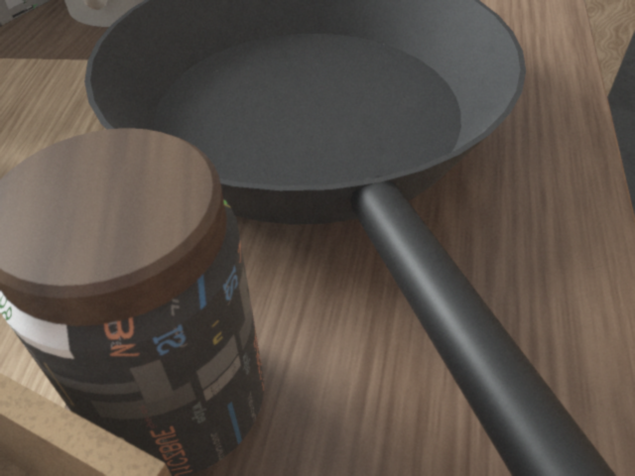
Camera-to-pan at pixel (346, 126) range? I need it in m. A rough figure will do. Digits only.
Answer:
0.34
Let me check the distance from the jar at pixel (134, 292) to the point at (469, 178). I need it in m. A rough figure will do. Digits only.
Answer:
0.22
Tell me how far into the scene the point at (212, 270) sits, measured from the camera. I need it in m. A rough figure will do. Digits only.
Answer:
0.15
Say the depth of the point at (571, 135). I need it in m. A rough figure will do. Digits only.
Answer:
0.34
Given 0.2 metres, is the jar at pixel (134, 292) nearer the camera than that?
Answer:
yes
